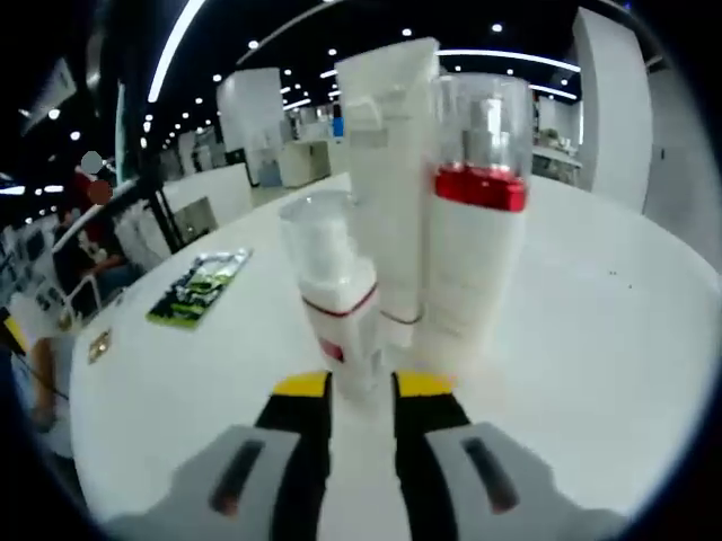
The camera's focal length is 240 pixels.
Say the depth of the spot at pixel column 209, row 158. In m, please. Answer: 3.78 m
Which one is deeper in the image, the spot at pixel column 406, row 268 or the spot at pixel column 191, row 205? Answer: the spot at pixel column 191, row 205
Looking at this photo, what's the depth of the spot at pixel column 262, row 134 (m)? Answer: 3.53 m
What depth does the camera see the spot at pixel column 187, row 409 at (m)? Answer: 0.12 m
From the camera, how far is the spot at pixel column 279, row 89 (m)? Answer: 3.43 m
